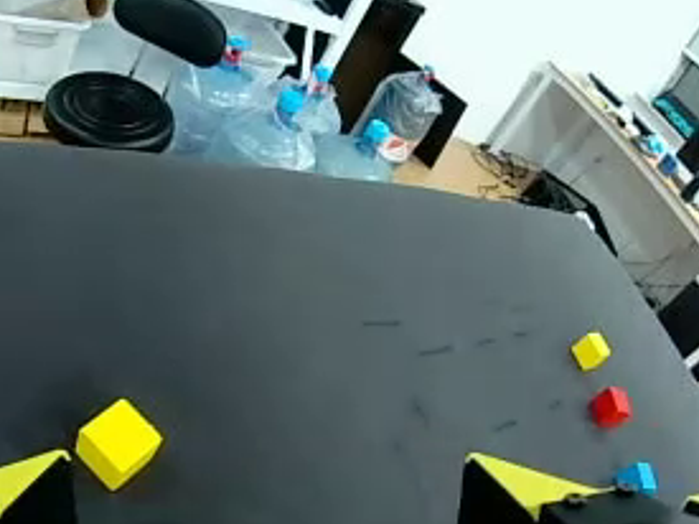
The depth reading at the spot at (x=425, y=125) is 223.8 centimeters.
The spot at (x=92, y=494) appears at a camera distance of 23.0 centimeters.
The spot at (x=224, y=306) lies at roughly 36.5 centimeters from the camera.
